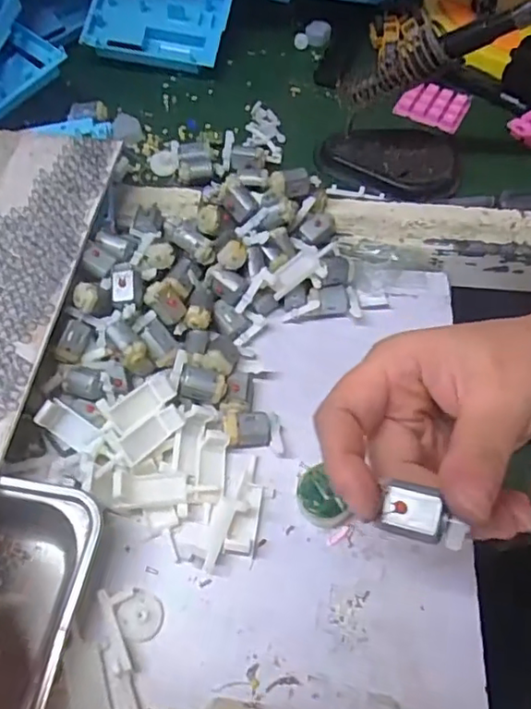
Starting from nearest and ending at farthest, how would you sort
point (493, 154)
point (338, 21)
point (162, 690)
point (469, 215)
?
point (162, 690) < point (469, 215) < point (493, 154) < point (338, 21)

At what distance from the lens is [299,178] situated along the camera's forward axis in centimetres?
42.4

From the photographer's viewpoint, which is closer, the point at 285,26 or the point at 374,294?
the point at 374,294

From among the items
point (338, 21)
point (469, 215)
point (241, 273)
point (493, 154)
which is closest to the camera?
point (241, 273)

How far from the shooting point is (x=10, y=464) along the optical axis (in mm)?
350

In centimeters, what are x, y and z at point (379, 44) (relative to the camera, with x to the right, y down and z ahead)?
(11.2, -30.6, 57.2)

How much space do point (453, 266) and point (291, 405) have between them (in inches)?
7.02

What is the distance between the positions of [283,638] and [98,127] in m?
0.39

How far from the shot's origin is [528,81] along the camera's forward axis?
1.722ft

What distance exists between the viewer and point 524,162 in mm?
499

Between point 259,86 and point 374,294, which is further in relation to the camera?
point 259,86

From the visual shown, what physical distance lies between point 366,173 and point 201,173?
0.13 m

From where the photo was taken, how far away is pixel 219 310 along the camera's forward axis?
1.323 ft

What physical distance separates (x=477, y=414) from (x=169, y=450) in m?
0.20

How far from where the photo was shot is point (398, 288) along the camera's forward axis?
0.43m

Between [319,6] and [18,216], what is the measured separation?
0.40 metres

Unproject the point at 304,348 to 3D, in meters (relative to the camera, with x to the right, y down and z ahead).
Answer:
(0.027, -0.004, 0.402)

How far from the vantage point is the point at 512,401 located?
8.86 inches

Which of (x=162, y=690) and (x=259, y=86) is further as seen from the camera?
(x=259, y=86)

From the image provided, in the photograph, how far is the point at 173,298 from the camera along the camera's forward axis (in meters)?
0.38

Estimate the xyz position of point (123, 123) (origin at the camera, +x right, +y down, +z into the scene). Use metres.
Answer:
(-0.122, -0.198, 0.496)

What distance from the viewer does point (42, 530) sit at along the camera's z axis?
32.5 centimetres

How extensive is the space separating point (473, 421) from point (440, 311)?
8.33 inches
